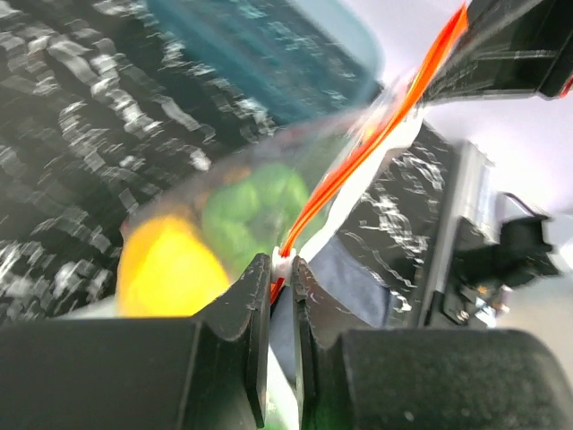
Query: Tell me how far it is between pixel (292, 20) and pixel (547, 242). [inches]
Result: 20.7 inches
Query: Is pixel (292, 20) more in the foreground than pixel (543, 18)? Yes or no?
Result: no
Query: Relative to the camera, is pixel (487, 294) farther off than pixel (501, 114)? Yes or no?
Result: no
Query: how far is it pixel (461, 147) to pixel (543, 18)
[inches]
Result: 24.3 inches
Query: Now determine: pixel (461, 147) or pixel (547, 242), which is farther from the camera?
Result: pixel (461, 147)
Query: How far is it from pixel (487, 294) over to pixel (501, 114)? [inches]
Result: 14.2 inches
Query: What distance is pixel (556, 166) from the camera at? [inches]
Result: 28.5 inches
